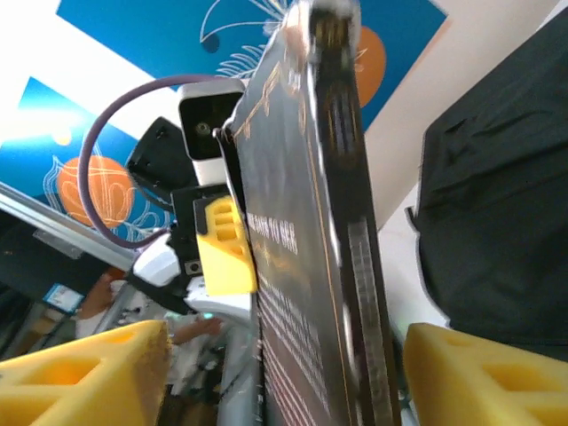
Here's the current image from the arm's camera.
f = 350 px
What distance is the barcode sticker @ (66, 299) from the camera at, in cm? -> It's roughly 83.2 cm from the lens.
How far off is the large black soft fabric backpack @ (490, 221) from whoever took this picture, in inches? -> Roughly 13.7 in from the viewpoint.
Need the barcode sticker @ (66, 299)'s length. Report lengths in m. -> 0.072 m.
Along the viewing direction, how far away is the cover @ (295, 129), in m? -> I'd estimate 0.076 m.
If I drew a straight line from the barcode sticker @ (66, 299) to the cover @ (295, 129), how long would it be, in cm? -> It's about 94.7 cm.
